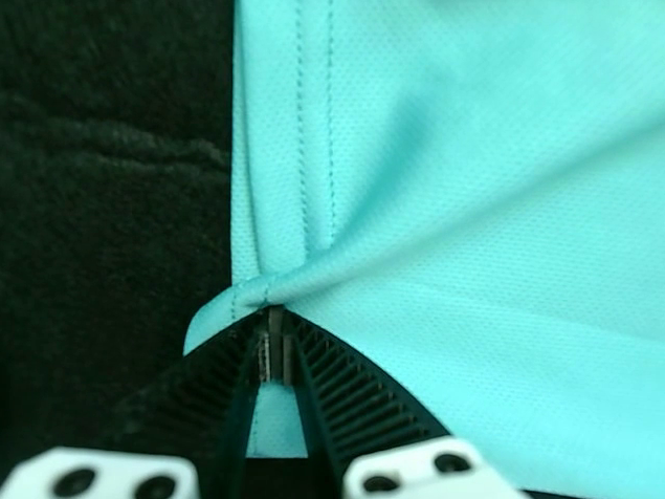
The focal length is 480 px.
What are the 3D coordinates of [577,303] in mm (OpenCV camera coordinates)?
(75, 16, 149)

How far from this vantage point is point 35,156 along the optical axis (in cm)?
12.8

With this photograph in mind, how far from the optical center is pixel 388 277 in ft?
0.45

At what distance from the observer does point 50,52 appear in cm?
12.1

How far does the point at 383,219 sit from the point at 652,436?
0.12m

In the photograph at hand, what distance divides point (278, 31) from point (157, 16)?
1.25 inches

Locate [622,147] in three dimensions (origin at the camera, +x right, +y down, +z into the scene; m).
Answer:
(0.083, -0.029, 0.139)

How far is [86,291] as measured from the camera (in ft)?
0.45

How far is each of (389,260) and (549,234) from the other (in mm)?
49

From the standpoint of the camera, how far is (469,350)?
5.83 inches

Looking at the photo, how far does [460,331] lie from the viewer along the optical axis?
0.15 metres

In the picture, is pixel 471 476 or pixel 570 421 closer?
pixel 471 476

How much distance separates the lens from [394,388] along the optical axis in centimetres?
9.7

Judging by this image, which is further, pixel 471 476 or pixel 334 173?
pixel 334 173

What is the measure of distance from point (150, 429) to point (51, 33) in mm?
102

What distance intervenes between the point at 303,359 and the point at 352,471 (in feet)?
0.13

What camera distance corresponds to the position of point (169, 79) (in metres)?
0.13

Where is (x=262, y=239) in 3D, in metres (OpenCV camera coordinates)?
(-0.019, -0.003, 0.131)

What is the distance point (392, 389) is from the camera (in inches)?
3.82

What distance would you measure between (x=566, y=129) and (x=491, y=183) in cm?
2.4

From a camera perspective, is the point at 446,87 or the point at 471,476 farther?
the point at 446,87
